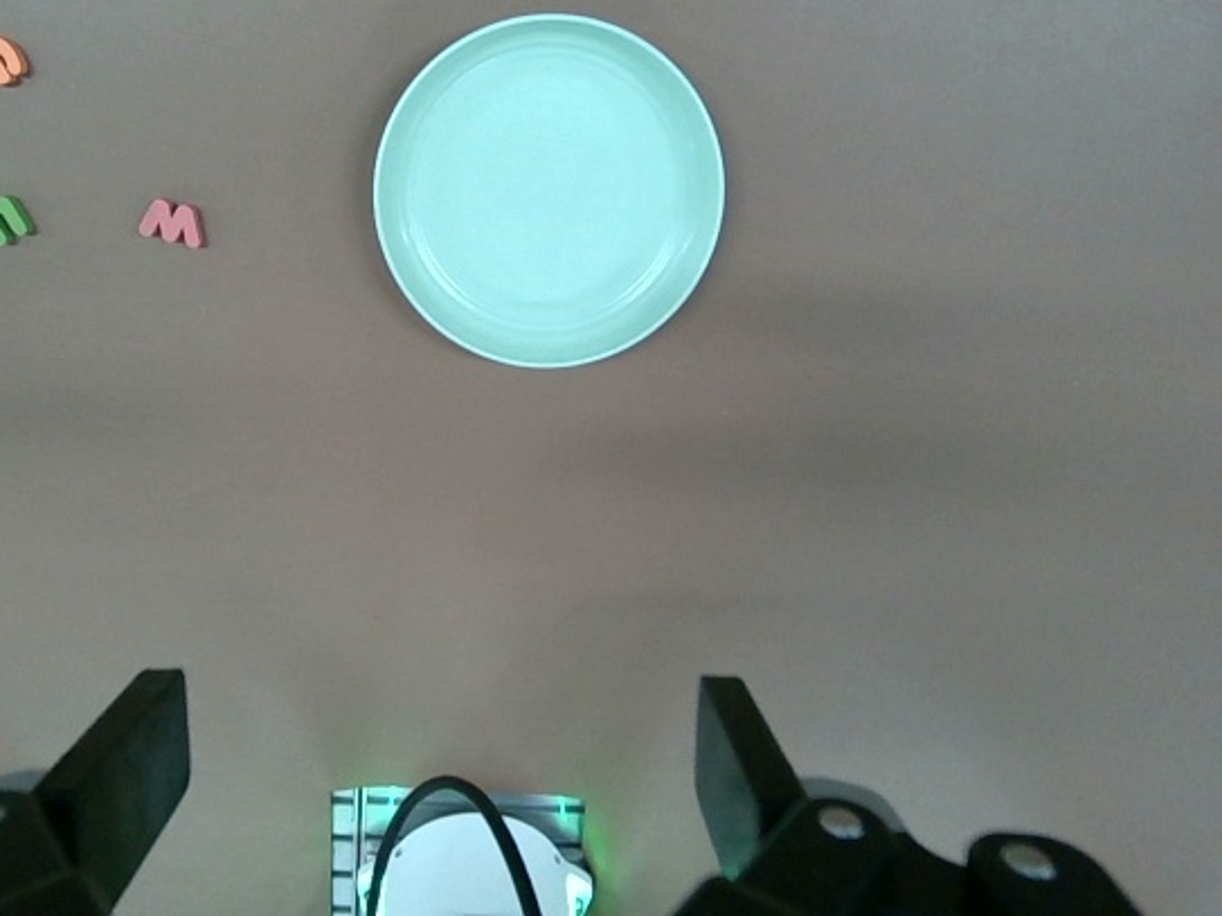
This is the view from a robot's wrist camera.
Tell me how wide the green plate located at <550, 192> is.
=> 19.8 centimeters
For this image, determine the depth of the green plate located at <550, 192>.
=> 50.8 centimeters
